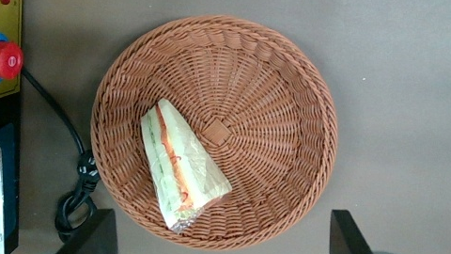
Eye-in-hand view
On a round trip from its current spot to the sandwich located at (181,164) and back, does the gripper's return leg head left in the camera view? -> No
Which side edge of the image is the red button located at (4,59) not nearer to than the sandwich located at (181,164), right or left? -> Right
